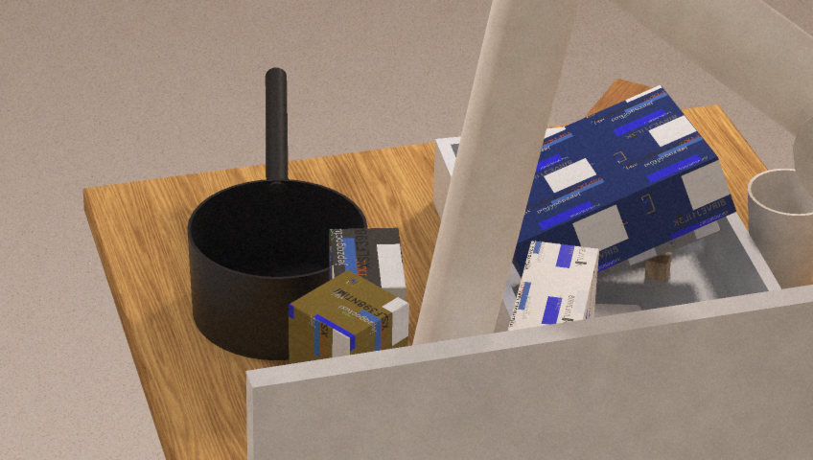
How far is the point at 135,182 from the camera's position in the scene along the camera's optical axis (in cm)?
258.1

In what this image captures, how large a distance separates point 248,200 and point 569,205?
1.082ft

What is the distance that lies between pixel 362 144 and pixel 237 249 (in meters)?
1.804

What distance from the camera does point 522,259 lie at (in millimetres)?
2272

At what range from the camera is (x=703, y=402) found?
1.838 metres

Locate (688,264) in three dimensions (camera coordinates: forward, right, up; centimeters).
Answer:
(247.5, 28.1, -3.4)

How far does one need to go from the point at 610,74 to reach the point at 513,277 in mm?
2049

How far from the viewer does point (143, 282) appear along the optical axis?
7.978ft

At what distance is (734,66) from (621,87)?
107.4 cm

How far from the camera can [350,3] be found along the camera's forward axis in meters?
4.652

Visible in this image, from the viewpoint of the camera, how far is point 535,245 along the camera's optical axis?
2109 millimetres

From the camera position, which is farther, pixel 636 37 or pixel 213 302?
pixel 636 37

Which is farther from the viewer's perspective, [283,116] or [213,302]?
[283,116]

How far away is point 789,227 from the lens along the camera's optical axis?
237.2cm

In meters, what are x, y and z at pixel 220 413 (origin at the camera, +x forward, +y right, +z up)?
(2.262, -0.169, -0.167)

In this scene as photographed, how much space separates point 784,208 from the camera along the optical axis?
2448 mm

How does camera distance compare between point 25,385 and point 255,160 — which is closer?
point 25,385

